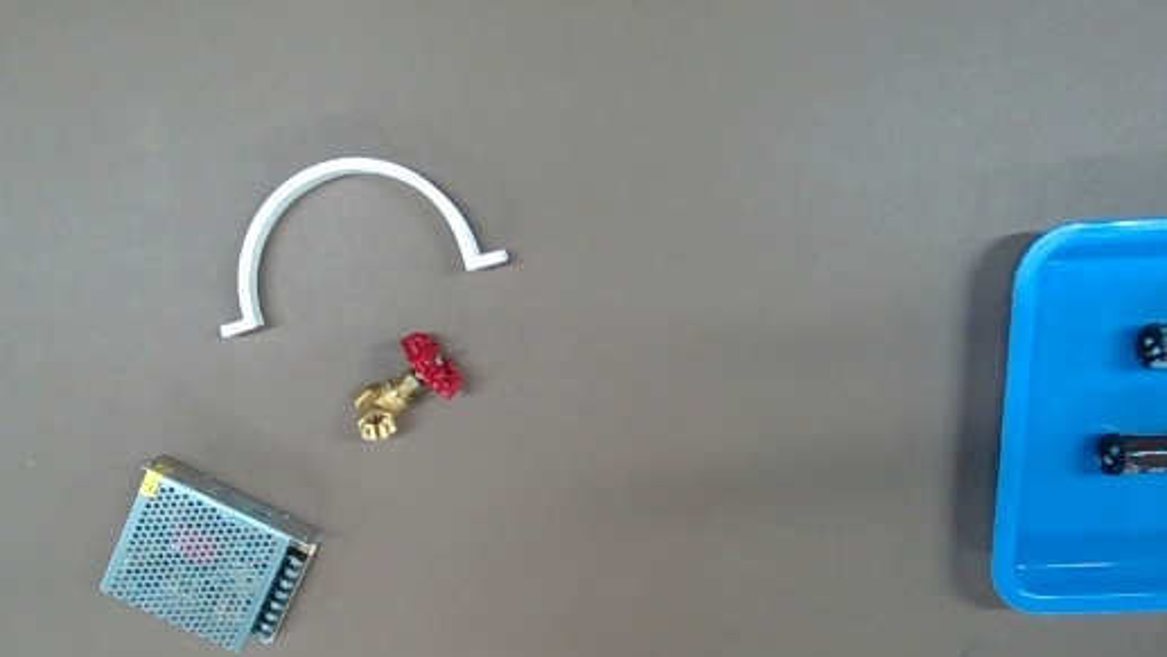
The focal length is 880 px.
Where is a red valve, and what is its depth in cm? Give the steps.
Pixel: (436, 371)
Edges: (409, 337), (455, 393)
Apparent size = √((455 − 409)² + (393 − 337)²) = 72 px
True size ≈ 4.8 cm
Depth = focal length × true size ÷ apparent size = 880 × 4.8 ÷ 72 = 58.7 cm
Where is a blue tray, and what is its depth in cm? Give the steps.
Pixel: (1084, 540)
Edges: (1091, 224), (1091, 612)
Apparent size = 612 − 224 = 388 px
True size ≈ 26.4 cm
Depth = focal length × true size ÷ apparent size = 880 × 26.4 ÷ 388 = 59.9 cm
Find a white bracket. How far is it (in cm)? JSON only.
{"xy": [346, 168], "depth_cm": 57.9}
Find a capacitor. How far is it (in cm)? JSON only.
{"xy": [1125, 452], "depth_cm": 58.3}
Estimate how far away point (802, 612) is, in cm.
64.4
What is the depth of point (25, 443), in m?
0.64
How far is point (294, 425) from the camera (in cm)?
62.9
